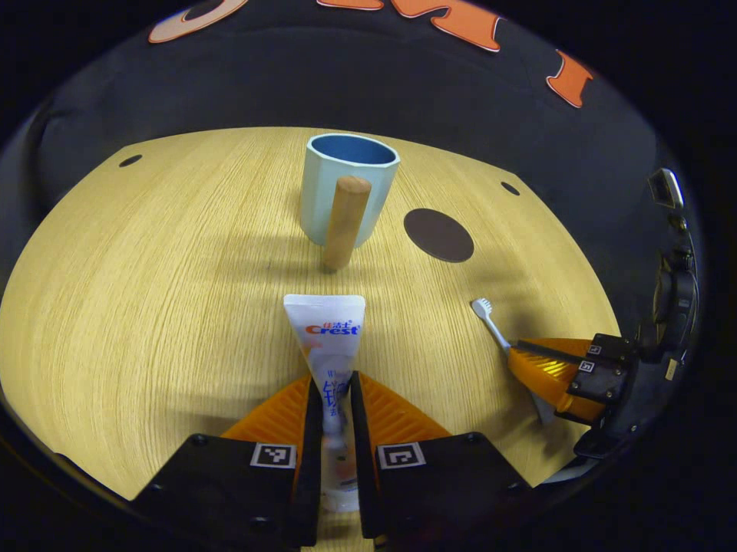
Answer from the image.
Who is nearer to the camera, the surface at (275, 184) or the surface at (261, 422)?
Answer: surface at (261, 422)
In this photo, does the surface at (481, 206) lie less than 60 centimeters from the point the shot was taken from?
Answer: Yes
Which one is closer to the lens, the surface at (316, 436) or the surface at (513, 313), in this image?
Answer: surface at (316, 436)
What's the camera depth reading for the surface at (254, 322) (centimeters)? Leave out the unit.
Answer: 18.9
